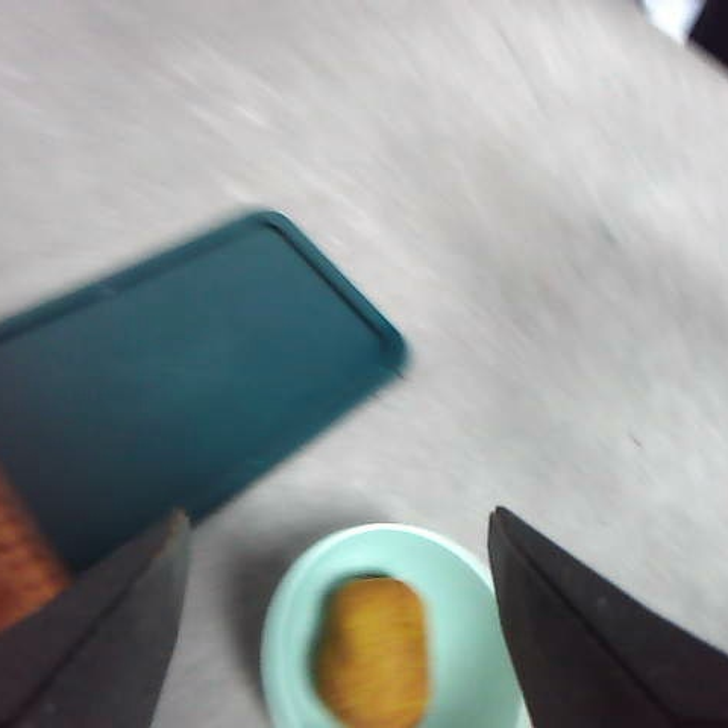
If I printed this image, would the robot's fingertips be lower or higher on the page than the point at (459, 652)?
higher
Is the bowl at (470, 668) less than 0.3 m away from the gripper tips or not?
yes
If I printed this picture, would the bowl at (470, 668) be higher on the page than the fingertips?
no
